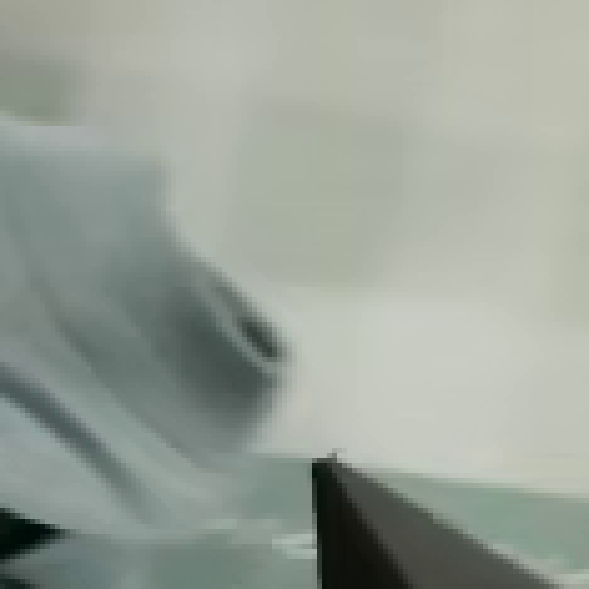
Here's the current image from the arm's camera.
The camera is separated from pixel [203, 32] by 10.1 inches.
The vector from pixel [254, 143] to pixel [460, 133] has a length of 1.9 inches.
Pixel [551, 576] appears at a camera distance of 11.5 inches.
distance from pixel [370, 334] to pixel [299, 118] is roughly 2.1 inches
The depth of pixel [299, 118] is 10.4 inches.
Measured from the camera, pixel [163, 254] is 10.1 inches away.
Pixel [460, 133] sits 10.7 inches from the camera.
